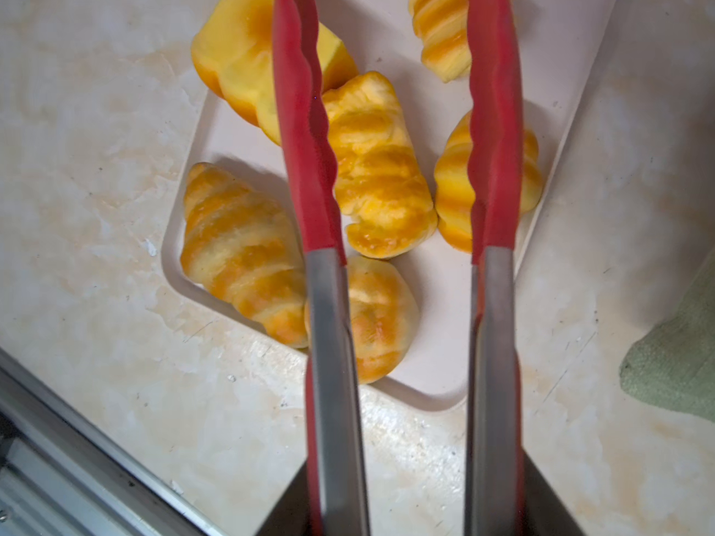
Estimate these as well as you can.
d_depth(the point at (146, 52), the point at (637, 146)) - 13 cm.
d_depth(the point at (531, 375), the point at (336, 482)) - 17 cm.
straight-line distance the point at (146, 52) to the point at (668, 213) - 43 cm.
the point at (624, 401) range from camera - 23 cm.
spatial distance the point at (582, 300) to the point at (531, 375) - 6 cm.
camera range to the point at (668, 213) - 22 cm.
